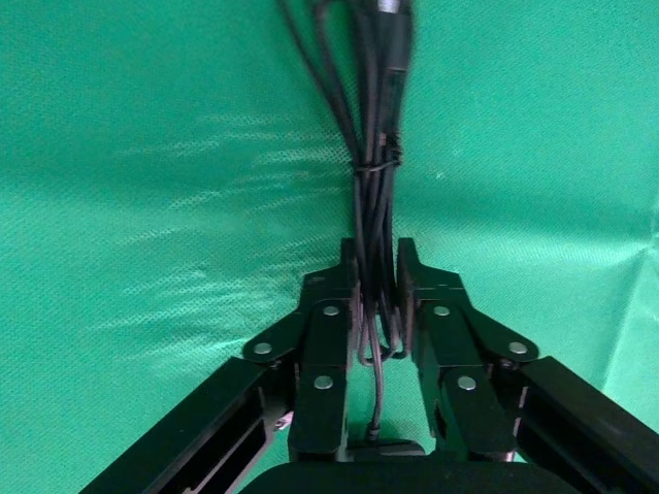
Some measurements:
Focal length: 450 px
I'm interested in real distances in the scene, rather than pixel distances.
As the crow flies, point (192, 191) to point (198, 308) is 4cm.
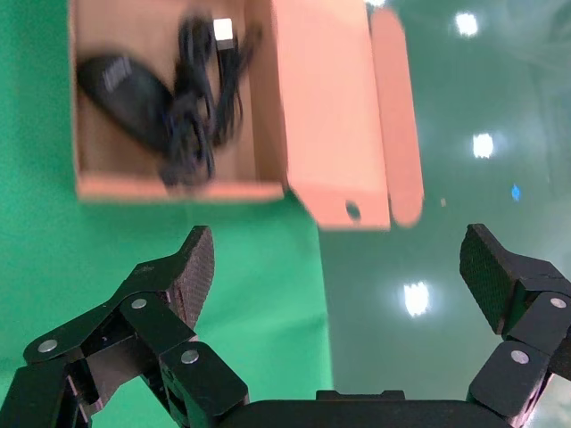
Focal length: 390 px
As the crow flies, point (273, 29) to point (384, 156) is 21cm.
